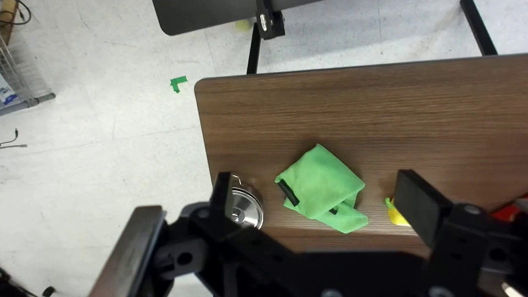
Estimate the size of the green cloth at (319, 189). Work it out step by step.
Physical size ≈ 15.3 cm
Opposite edges: (292, 164), (361, 227)
Apparent size = √((361 − 292)² + (227 − 164)²) = 93 px
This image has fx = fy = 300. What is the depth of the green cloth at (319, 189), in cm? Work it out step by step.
Depth = focal length × physical size / apparent size = 300 × 15.3 / 93 = 49.4 cm
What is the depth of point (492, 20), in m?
0.922
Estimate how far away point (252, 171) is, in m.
0.530
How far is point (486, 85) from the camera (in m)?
0.404
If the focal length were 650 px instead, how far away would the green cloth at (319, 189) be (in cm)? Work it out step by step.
Depth = focal length × physical size / apparent size = 650 × 15.3 / 93 = 106.9 cm
